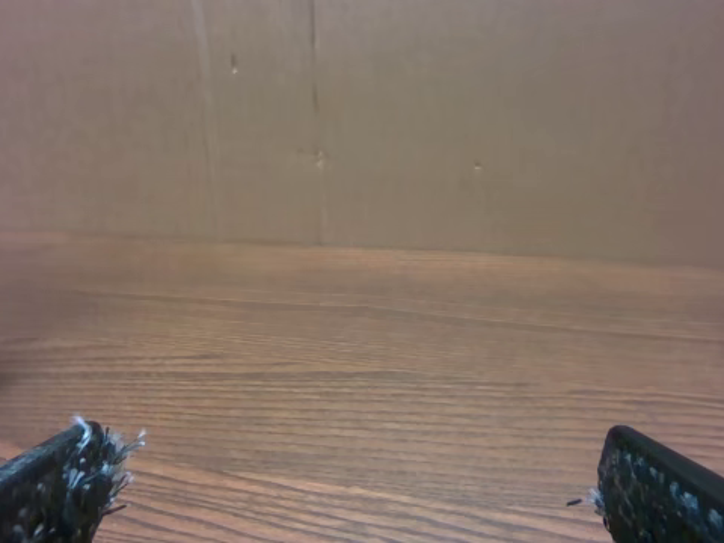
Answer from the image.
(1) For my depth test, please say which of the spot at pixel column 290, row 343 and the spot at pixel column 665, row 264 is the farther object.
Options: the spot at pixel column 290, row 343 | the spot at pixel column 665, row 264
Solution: the spot at pixel column 665, row 264
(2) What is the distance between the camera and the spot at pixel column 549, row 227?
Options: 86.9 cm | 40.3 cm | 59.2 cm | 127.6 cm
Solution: 59.2 cm
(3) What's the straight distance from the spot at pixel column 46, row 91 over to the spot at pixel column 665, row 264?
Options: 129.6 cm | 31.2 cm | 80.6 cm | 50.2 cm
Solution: 80.6 cm
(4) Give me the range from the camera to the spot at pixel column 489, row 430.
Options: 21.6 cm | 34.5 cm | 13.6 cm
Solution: 34.5 cm
